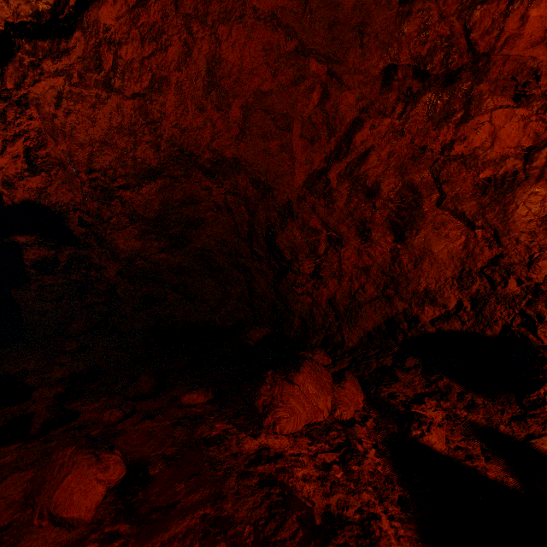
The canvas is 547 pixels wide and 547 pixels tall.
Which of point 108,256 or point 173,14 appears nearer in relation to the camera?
point 173,14

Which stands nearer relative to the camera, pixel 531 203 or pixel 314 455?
pixel 314 455

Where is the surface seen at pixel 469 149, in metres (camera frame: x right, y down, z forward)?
(1.11, -0.70, 1.55)

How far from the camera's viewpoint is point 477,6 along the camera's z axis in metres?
1.43

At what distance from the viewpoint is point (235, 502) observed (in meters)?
0.83

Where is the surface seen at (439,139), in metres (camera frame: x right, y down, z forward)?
(0.98, -0.79, 1.61)

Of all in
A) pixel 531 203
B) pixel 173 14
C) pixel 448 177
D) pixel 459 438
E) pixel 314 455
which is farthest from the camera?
pixel 173 14

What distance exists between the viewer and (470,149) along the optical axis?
5.07 feet

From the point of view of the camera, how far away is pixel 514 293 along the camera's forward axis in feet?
4.64

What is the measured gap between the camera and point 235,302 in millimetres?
2477

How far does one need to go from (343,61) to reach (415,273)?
4.57ft

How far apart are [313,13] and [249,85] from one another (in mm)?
544

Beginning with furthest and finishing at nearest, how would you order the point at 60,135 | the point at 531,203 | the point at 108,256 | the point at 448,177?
the point at 108,256
the point at 60,135
the point at 448,177
the point at 531,203

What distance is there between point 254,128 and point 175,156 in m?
0.63

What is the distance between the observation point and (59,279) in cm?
261

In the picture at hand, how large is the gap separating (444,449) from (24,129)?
3.39 m

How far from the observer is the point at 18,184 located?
7.52 ft

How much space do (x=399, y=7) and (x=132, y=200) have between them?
215 centimetres

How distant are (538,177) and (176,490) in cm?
211

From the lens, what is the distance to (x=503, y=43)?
4.66 ft

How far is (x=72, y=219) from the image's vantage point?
2488 millimetres

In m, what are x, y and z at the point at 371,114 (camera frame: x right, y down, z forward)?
(0.62, -1.01, 1.74)

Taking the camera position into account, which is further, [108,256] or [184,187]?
[108,256]
